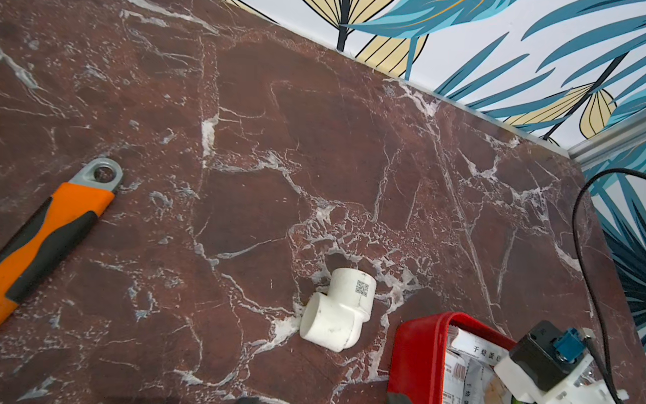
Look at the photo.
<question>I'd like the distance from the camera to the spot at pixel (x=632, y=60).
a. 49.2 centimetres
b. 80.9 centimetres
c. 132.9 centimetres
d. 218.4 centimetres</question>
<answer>a</answer>
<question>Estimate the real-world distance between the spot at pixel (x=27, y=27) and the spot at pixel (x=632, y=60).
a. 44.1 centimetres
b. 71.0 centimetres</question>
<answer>b</answer>
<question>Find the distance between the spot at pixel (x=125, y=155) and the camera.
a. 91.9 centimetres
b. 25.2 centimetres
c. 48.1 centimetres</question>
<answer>b</answer>
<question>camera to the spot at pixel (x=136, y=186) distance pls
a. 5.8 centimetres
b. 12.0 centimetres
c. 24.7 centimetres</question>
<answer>c</answer>
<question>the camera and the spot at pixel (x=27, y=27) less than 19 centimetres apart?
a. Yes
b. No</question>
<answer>b</answer>
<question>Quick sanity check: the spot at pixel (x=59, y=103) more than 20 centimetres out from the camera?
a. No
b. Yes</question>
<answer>b</answer>
